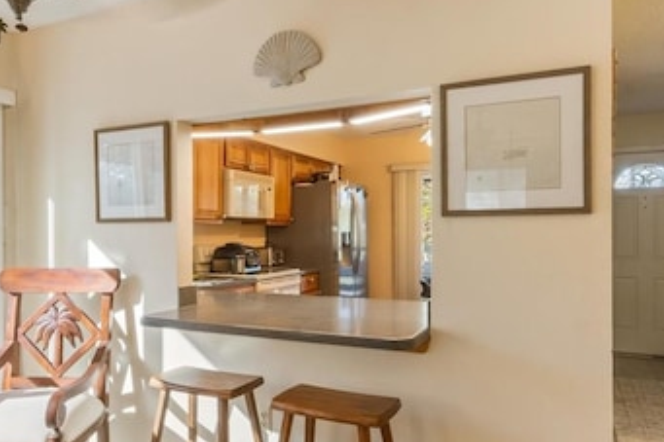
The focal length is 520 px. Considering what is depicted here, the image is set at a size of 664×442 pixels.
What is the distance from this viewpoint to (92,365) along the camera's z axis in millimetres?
2463

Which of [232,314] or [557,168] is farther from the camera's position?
[232,314]

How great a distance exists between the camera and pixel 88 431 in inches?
88.2

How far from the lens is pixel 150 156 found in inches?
102

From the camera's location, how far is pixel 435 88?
207 cm

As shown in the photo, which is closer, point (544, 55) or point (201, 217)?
point (544, 55)

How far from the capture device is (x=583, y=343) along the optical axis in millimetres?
1823

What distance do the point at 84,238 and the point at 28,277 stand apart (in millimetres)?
346

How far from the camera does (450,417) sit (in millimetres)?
1997

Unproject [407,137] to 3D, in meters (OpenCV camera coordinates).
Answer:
(0.83, -0.93, 5.99)

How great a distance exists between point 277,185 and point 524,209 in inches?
131

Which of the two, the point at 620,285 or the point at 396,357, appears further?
the point at 620,285

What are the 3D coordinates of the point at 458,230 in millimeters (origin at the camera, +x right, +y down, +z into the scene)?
(476, 44, 2015)

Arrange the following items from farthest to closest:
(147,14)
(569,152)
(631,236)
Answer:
(631,236)
(147,14)
(569,152)

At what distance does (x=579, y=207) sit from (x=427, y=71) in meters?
0.76

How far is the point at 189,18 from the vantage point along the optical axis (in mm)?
2545

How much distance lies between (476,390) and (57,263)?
2.34 metres

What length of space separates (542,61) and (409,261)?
4194mm

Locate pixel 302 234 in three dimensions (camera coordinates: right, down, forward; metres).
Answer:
(-0.32, 0.15, 5.30)

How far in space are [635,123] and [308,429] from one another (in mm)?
4919

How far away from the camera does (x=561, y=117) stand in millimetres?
1869

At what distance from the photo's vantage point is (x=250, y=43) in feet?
7.88

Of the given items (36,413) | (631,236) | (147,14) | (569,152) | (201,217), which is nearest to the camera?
(569,152)
